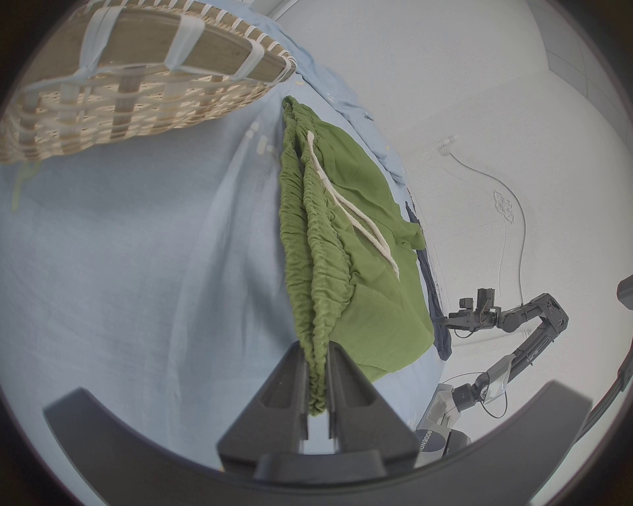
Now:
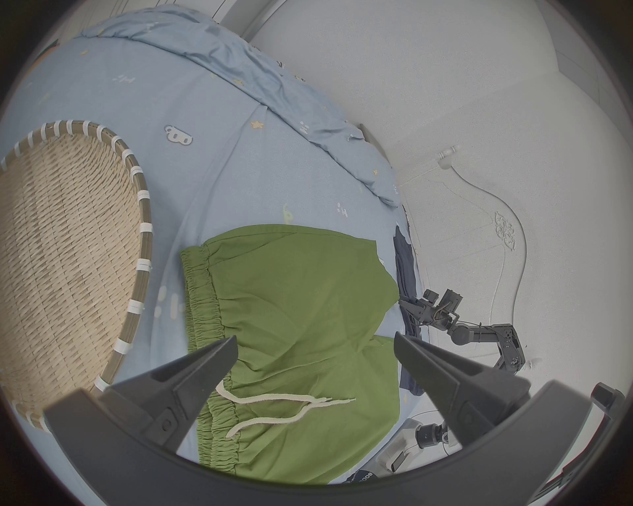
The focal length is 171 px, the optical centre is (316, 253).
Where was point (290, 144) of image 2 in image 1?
[323, 104]
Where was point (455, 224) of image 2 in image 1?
[457, 202]
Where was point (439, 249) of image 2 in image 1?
[444, 226]
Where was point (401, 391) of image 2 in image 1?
[433, 346]
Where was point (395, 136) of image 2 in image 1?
[395, 129]
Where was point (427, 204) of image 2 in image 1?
[429, 187]
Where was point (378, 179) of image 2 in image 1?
[389, 154]
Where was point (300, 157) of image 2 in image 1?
[332, 116]
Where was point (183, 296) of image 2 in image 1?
[270, 145]
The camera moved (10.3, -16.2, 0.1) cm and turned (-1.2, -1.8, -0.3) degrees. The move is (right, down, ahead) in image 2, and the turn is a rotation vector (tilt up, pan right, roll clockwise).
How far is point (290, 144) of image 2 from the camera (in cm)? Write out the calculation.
In image 1: (323, 104)
Lens distortion: too large to triangulate
Estimated depth ≈ 39.0 cm
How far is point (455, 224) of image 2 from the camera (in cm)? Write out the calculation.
In image 1: (457, 202)
Lens distortion: too large to triangulate
Estimated depth ≈ 83.1 cm
